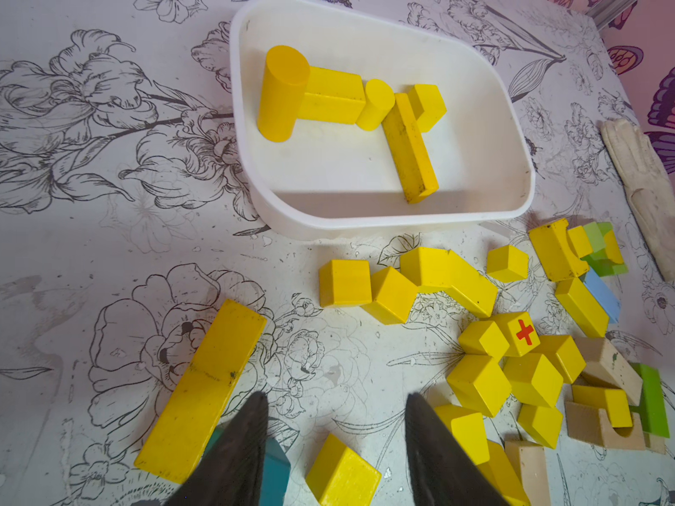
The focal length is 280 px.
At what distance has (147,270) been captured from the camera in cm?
18.4

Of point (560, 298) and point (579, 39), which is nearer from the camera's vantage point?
point (560, 298)

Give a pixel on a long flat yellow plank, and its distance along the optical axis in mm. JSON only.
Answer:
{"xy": [202, 390], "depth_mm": 166}

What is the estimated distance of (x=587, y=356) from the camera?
0.922 feet

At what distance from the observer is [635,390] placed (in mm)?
276

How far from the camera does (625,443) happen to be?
0.832 feet

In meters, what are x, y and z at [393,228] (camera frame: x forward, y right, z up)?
(0.187, 0.037, 0.015)

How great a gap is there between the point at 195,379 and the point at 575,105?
24.02 inches

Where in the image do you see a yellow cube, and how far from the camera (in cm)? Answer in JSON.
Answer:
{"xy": [342, 475], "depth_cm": 16.7}

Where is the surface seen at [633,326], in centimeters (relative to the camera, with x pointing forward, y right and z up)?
(34.9, 36.5, -8.4)

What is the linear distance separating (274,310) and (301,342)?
0.096 feet

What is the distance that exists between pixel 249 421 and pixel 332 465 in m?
0.120

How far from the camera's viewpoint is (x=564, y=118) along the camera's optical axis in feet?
1.382

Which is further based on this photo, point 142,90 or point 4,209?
point 142,90

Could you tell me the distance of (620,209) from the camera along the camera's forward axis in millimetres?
411

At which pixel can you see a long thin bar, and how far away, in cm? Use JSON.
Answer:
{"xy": [410, 149], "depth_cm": 25.4}

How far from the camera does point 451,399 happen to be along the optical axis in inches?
9.35

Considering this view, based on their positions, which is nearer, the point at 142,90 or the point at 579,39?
the point at 142,90

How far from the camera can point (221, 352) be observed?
17.4cm

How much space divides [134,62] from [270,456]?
27.3 cm

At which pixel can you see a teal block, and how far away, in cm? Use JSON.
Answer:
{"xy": [276, 470], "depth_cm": 15.0}
